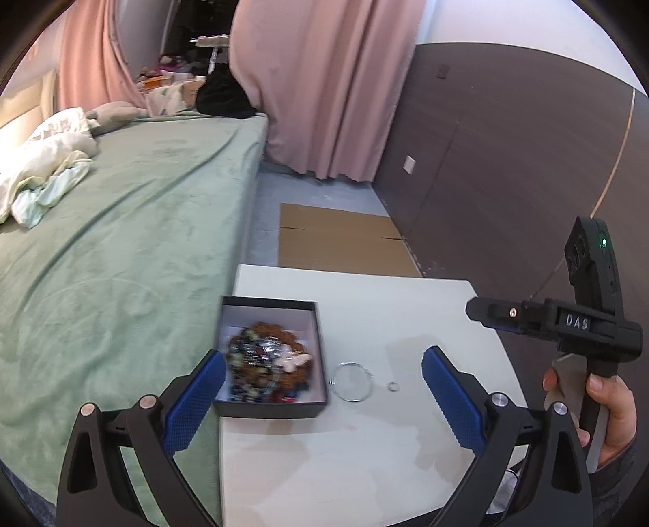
Q1. Locate a green blanket and estimate the distance from the camera (cm). Return JSON.
A1. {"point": [121, 264], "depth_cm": 31.0}

Q2. Find the black open box. Give the pixel, then the depth in cm. Return JSON.
A2. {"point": [272, 408], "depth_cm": 19.4}

Q3. Work out how far point (375, 266) is from the camera's viewpoint. Answer in cm. Return JSON.
A3. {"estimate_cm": 115.7}

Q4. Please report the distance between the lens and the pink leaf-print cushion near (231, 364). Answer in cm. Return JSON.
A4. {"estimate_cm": null}

Q5. I'd like the distance from the camera to the white table near (365, 446). Answer in cm. Return JSON.
A5. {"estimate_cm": 22.4}

Q6. Does this frame include the dark wall panel? Return JSON.
A6. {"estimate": true}

